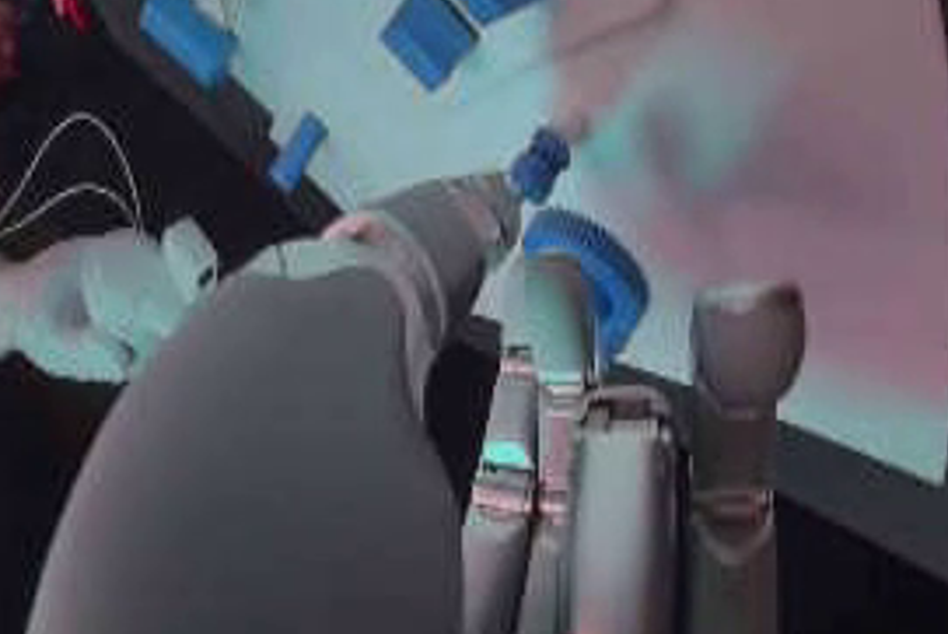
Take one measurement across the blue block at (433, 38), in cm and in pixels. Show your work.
Physical span ≈ 1.9 cm
Edges: (404, 9), (456, 61)
Apparent span = √((456 - 404)² + (61 - 9)²) = 74 px
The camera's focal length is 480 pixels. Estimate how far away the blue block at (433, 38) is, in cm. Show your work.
Depth = focal length · physical span / apparent span = 480 · 1.9 / 74 = 12.3 cm
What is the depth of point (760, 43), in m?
0.077
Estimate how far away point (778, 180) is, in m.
0.100
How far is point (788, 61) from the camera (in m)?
0.075
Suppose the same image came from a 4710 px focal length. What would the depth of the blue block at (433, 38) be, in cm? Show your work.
Depth = focal length · physical span / apparent span = 4710 · 1.9 / 74 = 120.9 cm
